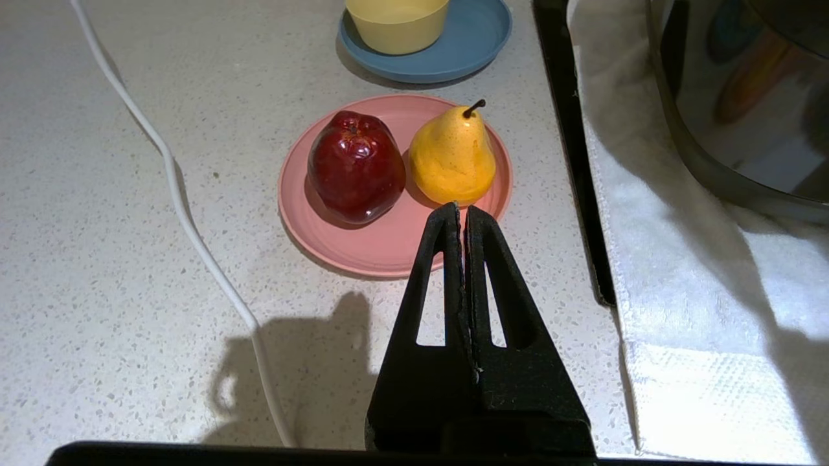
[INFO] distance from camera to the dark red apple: 0.282 m
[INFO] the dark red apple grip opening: 0.073 m
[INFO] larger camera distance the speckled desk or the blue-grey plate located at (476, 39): the blue-grey plate
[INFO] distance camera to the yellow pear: 0.302 m
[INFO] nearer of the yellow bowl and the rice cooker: the rice cooker
